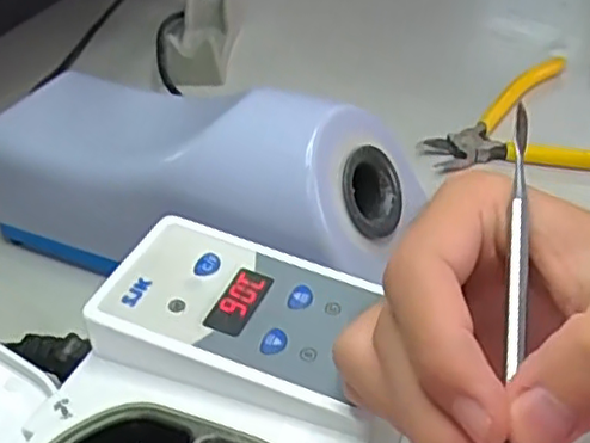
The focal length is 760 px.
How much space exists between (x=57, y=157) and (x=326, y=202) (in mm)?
136

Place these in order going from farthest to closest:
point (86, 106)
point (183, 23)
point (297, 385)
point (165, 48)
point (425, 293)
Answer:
1. point (183, 23)
2. point (165, 48)
3. point (86, 106)
4. point (297, 385)
5. point (425, 293)

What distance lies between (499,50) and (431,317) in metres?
0.488

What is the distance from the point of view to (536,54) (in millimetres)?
590

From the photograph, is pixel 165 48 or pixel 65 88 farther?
pixel 165 48

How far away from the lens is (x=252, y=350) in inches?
10.09

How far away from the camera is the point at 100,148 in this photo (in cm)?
36.0

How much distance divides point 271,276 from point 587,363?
0.482 feet

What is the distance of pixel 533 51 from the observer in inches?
23.15

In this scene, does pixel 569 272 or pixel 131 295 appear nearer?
pixel 569 272

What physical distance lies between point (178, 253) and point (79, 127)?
4.62 inches

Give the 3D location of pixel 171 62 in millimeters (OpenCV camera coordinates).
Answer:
(-84, -108, 528)

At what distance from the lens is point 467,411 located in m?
0.161

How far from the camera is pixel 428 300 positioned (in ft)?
0.571

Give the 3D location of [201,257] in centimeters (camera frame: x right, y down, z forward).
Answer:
(-3.5, 1.4, 28.9)

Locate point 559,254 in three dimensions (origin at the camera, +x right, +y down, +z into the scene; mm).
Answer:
(71, 9, 197)

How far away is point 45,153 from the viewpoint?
1.191 ft

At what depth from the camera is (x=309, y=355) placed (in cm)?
25.6

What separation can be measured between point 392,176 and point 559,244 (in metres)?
0.139

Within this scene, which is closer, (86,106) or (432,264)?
(432,264)

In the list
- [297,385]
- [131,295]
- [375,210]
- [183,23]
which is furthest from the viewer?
[183,23]

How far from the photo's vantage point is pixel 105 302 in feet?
0.883

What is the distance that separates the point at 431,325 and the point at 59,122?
263mm
